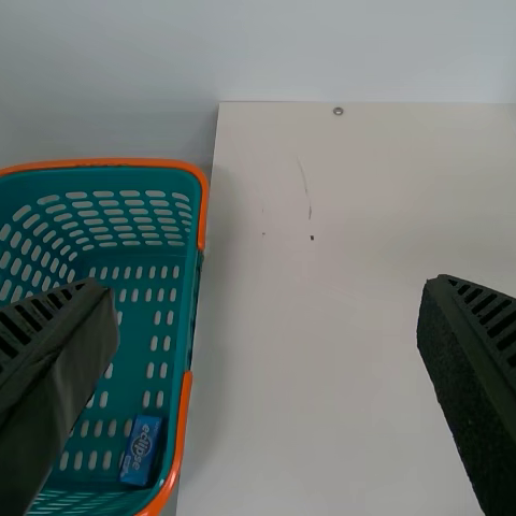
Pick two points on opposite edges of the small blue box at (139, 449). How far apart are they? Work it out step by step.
True span ≈ 3.8 cm
Edges: (125, 446), (155, 454)
Span in the image = √((155 − 125)² + (454 − 446)²) = 31 px
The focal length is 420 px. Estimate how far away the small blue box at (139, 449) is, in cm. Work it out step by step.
Distance = focal length × true span / span in the image = 420 × 3.8 / 31 = 51.5 cm
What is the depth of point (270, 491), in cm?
37.9
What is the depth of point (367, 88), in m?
0.587
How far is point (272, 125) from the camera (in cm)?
58.4
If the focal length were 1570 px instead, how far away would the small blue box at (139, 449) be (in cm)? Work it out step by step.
Distance = focal length × true span / span in the image = 1570 × 3.8 / 31 = 192.5 cm
